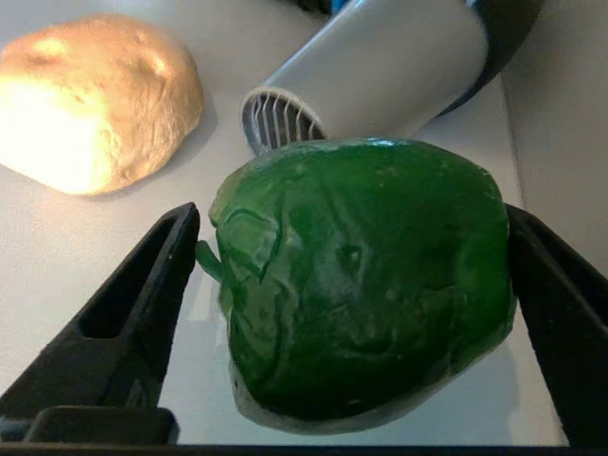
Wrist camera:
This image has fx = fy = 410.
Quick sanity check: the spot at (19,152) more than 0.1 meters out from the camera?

yes

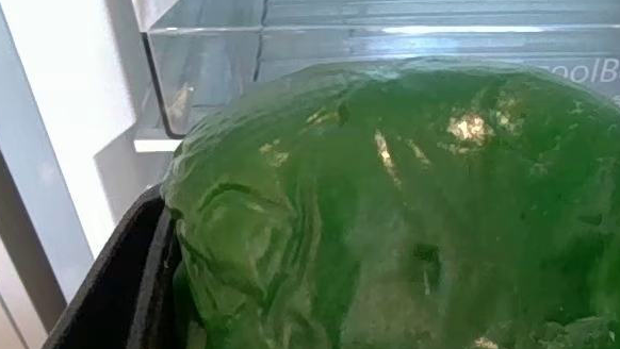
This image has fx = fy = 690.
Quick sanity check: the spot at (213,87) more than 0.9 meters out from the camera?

no

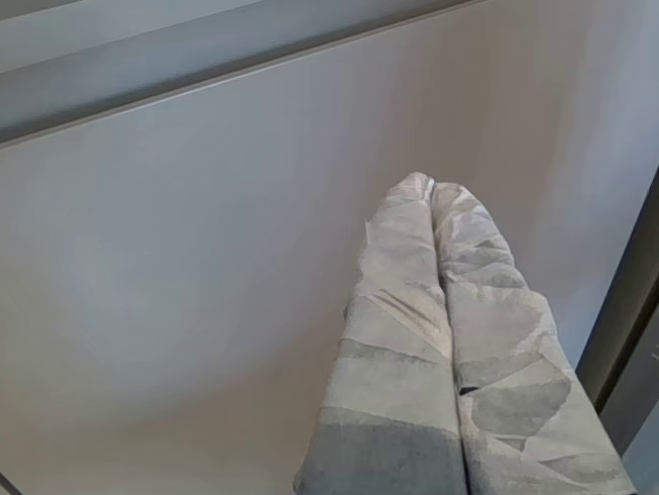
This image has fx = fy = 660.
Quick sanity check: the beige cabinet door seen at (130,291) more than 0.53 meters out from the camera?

no

